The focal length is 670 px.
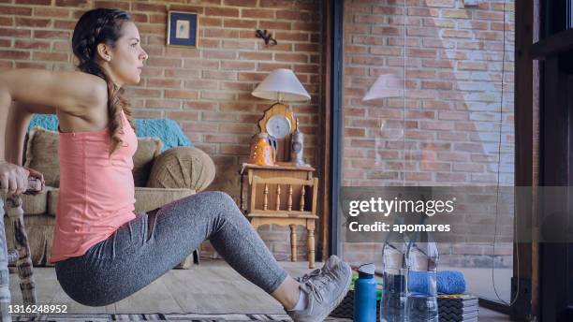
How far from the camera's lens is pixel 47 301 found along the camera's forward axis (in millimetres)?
2350

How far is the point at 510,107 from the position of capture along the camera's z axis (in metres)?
2.38

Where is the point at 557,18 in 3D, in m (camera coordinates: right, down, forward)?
(0.85, -0.45, 2.11)

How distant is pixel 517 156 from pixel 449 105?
660 mm

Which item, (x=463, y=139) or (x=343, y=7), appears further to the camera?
(x=343, y=7)

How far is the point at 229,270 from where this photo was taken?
3.86 meters

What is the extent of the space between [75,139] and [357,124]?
280 cm

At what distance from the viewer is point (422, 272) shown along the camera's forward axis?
2158mm

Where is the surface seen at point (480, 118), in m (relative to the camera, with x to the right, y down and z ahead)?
(0.75, -0.17, 2.61)

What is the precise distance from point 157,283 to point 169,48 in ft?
7.28

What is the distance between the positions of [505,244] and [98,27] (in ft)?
5.13

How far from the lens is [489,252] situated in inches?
100

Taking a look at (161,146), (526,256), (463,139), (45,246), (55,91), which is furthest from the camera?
(161,146)

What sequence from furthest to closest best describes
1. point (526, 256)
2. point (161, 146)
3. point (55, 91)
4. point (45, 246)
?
point (161, 146)
point (45, 246)
point (526, 256)
point (55, 91)

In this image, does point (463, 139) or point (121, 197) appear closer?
point (121, 197)

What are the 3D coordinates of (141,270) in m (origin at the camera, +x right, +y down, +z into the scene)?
(-0.32, 0.25, 1.51)

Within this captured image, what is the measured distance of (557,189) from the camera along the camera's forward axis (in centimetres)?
203

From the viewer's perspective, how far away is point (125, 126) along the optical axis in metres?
1.57

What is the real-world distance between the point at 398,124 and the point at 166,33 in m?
2.07

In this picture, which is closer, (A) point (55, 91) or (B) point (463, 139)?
(A) point (55, 91)

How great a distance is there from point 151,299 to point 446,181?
1.36 meters

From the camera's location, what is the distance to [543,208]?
6.94 ft

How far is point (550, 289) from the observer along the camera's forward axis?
78.9 inches
